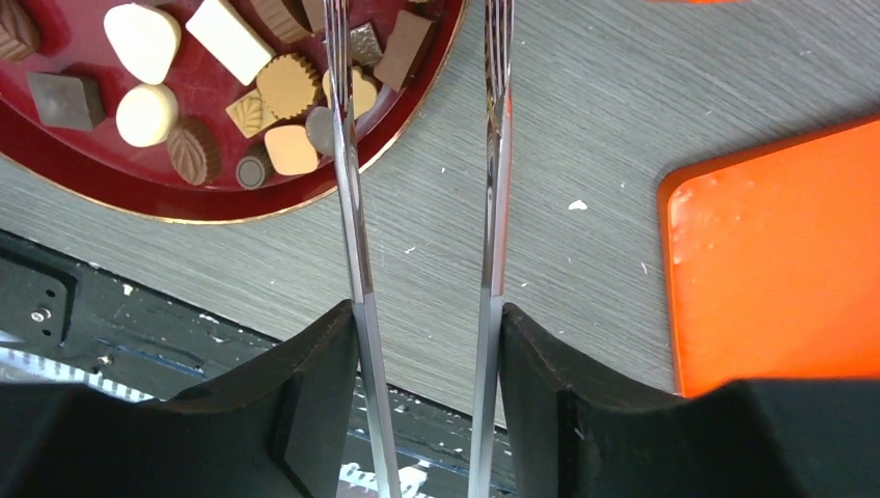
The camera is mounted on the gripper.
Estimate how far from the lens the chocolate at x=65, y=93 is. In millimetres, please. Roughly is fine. 226
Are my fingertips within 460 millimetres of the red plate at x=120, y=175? Yep
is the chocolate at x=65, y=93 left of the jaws Yep
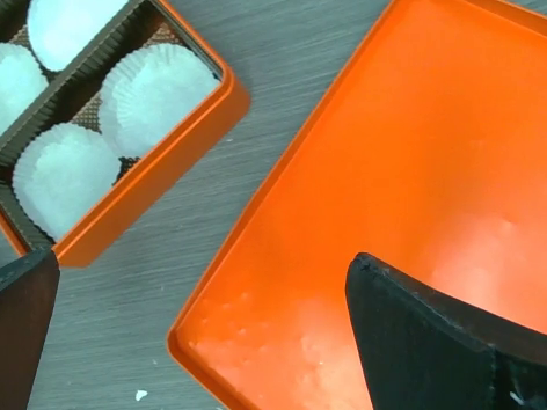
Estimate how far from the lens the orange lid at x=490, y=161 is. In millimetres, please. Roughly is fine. 321
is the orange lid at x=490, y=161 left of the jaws Nope
